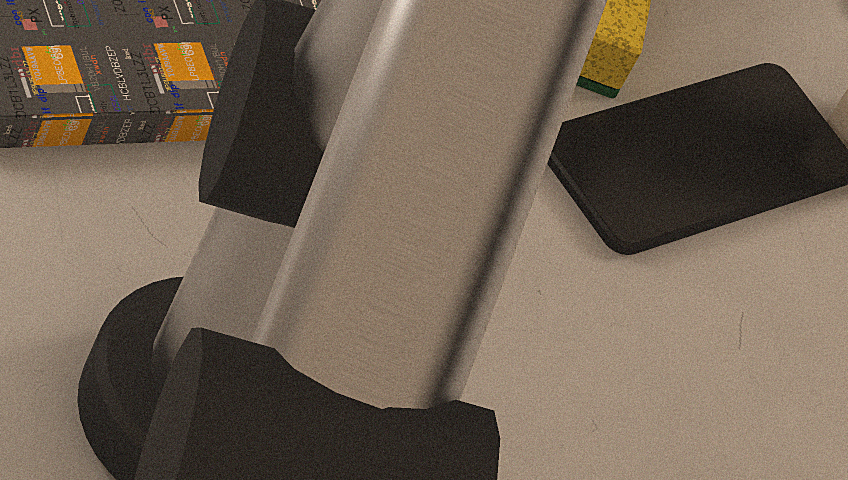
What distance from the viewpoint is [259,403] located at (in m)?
1.01

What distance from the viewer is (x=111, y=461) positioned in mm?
1469

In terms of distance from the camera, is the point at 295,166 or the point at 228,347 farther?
the point at 295,166

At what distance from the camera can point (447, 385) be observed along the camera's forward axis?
3.404 ft

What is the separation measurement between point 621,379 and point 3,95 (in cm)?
30.5

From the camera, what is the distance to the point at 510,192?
1.05 metres

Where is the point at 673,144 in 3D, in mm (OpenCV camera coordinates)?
(119, -46, 1703)

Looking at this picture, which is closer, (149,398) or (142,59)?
(149,398)

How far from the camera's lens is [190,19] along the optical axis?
162.9cm

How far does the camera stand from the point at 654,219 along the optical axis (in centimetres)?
166.7

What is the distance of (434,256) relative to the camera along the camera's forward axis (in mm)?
1033

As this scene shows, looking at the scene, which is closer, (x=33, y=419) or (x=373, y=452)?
(x=373, y=452)

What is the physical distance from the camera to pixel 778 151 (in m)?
1.73

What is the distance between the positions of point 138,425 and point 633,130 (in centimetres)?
35.2

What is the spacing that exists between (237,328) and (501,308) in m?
0.22

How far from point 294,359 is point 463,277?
0.183ft

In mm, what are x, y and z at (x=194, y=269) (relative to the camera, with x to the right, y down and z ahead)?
(-92, 12, 1430)

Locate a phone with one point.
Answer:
(697, 158)
